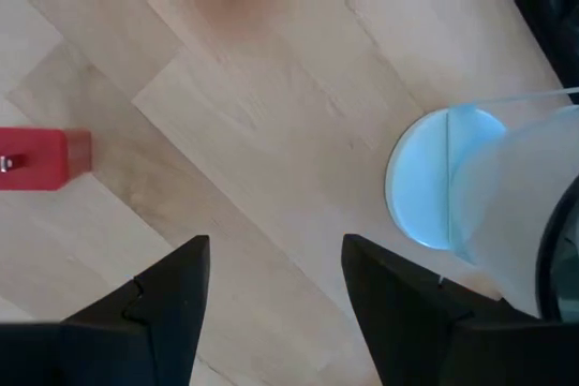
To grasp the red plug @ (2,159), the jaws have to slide left.
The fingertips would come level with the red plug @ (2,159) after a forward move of 4 centimeters.
